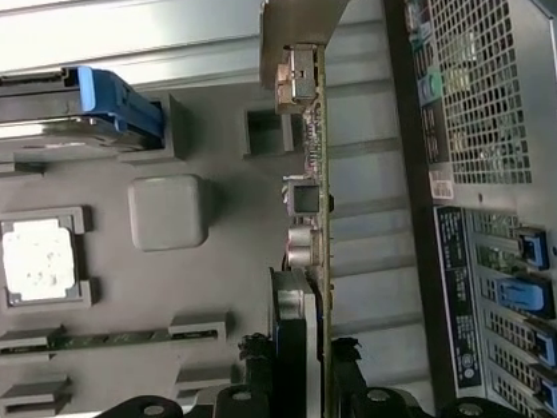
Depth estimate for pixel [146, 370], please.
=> 34.8 cm
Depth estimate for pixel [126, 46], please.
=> 34.5 cm
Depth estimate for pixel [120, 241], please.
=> 34.5 cm
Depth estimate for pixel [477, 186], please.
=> 26.7 cm
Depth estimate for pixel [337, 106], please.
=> 35.0 cm
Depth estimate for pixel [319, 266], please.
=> 15.7 cm
